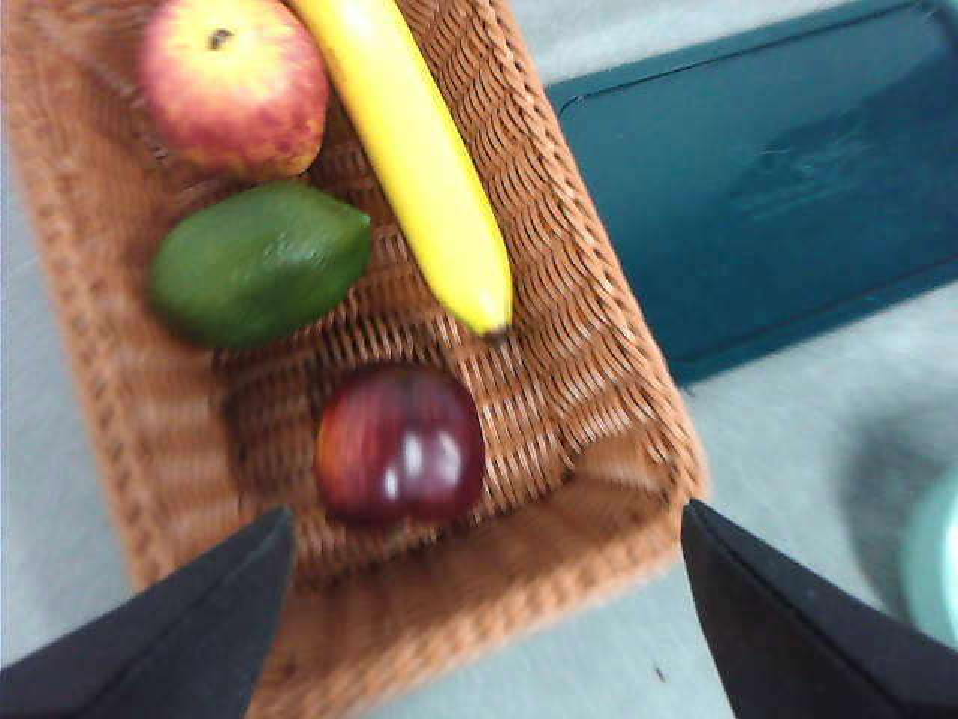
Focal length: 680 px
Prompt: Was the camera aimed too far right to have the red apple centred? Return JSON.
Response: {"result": "yes"}

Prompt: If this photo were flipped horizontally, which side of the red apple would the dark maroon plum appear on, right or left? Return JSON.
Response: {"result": "left"}

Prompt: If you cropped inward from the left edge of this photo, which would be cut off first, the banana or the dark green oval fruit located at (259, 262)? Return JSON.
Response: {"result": "the dark green oval fruit"}

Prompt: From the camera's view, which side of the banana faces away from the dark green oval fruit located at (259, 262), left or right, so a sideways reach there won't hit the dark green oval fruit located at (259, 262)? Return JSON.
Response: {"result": "right"}

